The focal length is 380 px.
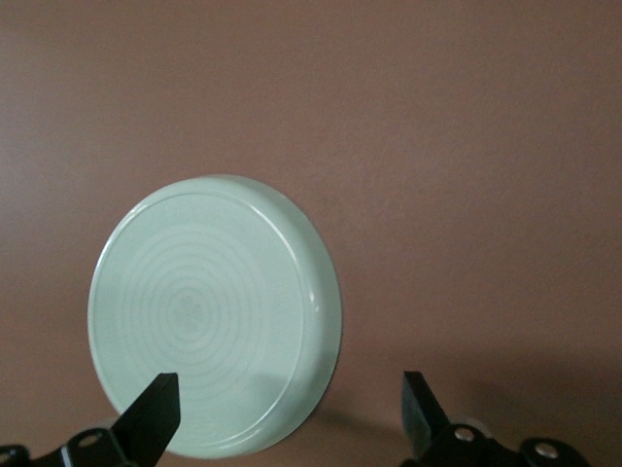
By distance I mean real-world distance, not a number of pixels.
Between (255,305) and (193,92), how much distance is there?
0.523ft

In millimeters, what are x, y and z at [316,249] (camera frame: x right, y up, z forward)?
(1, -7, 216)

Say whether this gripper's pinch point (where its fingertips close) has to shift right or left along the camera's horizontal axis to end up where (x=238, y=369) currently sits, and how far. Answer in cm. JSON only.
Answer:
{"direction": "left", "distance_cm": 3.3}

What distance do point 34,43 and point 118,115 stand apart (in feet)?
0.42

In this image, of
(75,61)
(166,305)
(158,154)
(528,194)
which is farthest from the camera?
(75,61)

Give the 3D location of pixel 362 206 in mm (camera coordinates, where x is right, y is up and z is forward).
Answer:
(28, 18, 218)

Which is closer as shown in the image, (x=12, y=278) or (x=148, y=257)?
(x=148, y=257)

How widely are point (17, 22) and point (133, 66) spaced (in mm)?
150

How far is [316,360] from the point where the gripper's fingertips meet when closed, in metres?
0.04

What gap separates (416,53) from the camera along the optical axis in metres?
0.21

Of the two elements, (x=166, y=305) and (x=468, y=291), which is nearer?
(x=468, y=291)

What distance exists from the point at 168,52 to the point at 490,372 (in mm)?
298

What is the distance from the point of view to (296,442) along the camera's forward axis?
0.730 feet

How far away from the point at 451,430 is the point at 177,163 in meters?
0.24

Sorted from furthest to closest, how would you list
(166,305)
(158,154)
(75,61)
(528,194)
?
(75,61)
(158,154)
(166,305)
(528,194)

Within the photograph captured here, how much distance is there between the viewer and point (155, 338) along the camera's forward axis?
23.8cm

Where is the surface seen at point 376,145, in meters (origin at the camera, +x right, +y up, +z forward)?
(0.036, 0.053, 0.217)

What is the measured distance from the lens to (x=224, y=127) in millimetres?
256

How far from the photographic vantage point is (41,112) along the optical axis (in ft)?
1.05

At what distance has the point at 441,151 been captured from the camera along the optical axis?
0.671 feet

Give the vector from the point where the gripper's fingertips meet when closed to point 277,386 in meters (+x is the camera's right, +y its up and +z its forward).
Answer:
(-0.010, -0.019, 0.041)

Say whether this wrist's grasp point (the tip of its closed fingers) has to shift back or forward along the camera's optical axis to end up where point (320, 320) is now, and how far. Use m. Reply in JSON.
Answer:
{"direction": "forward", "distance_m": 0.039}

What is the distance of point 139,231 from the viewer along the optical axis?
0.808 feet

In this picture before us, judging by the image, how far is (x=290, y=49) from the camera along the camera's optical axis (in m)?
0.24

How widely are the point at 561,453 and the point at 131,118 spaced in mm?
313

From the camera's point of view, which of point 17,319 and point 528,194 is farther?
point 17,319

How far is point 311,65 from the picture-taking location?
0.23 m
